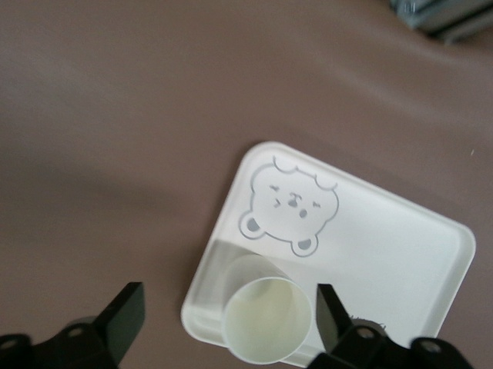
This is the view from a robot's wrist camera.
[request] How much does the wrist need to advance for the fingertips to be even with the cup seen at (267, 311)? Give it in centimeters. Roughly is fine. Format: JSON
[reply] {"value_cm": 14}
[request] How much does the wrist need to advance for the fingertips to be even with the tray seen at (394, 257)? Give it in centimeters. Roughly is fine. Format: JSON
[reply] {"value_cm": 18}
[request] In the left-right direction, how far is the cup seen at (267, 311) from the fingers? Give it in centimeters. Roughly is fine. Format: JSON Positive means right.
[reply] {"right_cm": 3}
